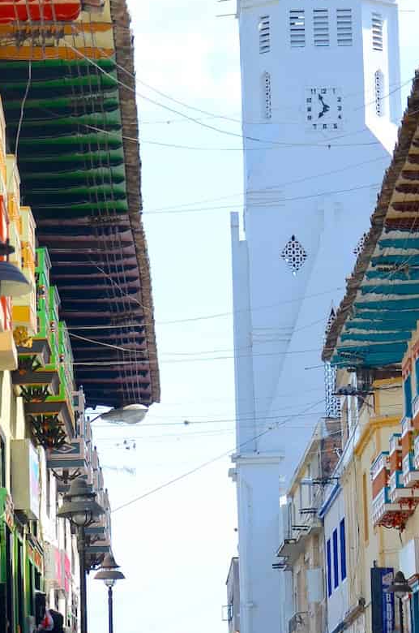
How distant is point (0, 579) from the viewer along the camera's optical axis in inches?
1224

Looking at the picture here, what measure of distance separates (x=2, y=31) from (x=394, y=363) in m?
33.5

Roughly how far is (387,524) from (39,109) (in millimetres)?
27579

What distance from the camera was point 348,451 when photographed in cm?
6768

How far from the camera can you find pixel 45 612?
136 ft

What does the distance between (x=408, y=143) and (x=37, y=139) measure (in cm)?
548

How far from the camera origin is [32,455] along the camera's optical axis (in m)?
38.8

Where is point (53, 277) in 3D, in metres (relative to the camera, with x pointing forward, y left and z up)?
(38.88, 2.47, 0.61)

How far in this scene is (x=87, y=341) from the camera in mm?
44785

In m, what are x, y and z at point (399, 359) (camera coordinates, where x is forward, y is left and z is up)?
(54.46, -4.22, -0.97)

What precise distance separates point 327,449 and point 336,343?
89.3 ft

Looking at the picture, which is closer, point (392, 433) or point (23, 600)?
point (23, 600)

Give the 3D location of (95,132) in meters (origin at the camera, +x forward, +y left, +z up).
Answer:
(29.71, 1.38, 2.22)

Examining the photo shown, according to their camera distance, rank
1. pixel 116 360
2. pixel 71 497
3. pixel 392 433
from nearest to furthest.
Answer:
pixel 71 497 → pixel 116 360 → pixel 392 433

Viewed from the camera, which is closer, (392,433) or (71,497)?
(71,497)

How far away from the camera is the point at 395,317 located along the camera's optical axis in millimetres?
48750

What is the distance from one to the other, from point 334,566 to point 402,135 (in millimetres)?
45004

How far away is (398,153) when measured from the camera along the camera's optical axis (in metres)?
33.5

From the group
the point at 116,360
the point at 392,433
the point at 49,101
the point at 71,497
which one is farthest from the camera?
the point at 392,433

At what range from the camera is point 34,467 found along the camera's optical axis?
39.0 meters

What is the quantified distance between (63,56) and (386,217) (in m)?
12.7

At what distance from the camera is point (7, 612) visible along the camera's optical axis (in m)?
30.5
